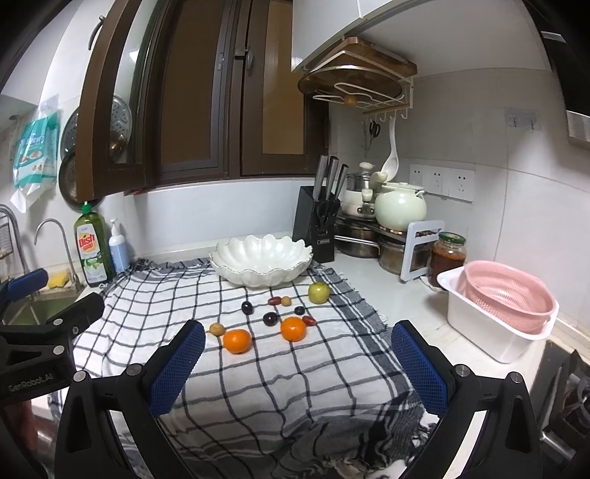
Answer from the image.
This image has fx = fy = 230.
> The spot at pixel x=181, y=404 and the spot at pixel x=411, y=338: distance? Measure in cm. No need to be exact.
Approximately 30cm
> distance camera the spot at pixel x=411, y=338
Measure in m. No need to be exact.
Approximately 0.09m
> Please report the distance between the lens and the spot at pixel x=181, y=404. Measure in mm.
Approximately 229mm
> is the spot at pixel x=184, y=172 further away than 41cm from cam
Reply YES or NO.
YES
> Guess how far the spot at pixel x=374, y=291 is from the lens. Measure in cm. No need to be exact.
Approximately 55cm
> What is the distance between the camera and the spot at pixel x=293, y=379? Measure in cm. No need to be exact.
Approximately 29cm
